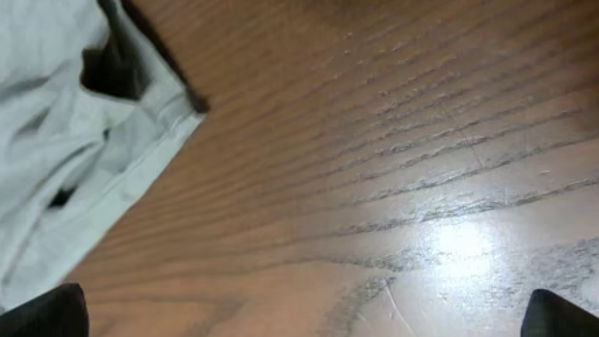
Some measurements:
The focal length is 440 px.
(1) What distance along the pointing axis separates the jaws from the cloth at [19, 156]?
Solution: Something like 6.5 in.
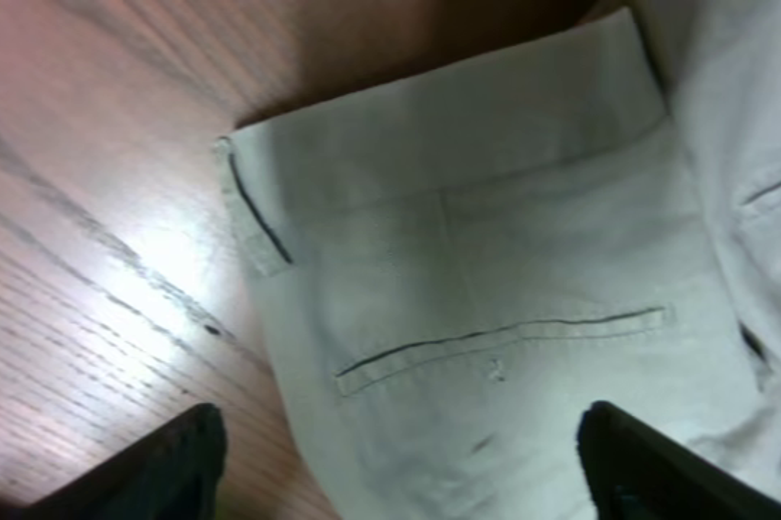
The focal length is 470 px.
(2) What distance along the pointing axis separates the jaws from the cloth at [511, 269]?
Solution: Something like 4.6 in.
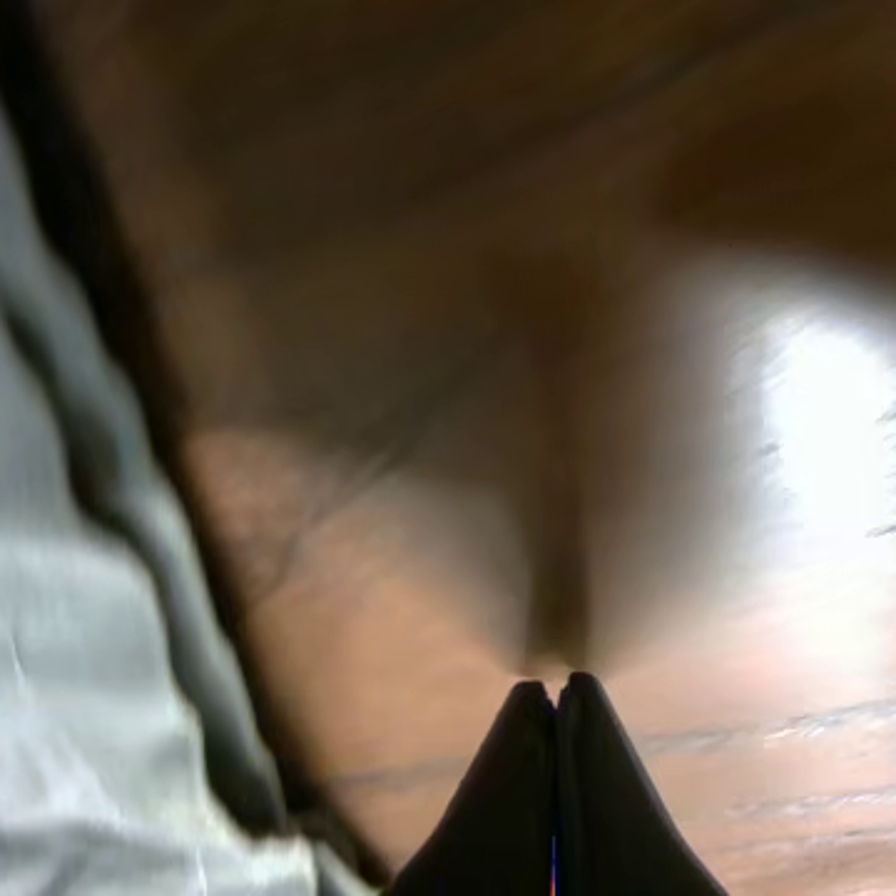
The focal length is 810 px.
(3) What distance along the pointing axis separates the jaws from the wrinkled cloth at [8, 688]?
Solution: Something like 0.4 in.
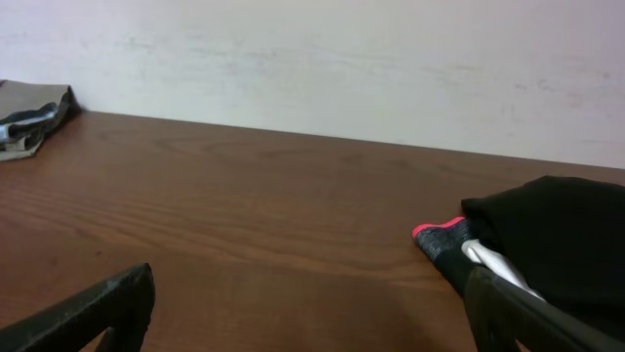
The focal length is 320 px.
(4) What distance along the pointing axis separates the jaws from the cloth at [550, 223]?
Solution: Something like 7.3 in.
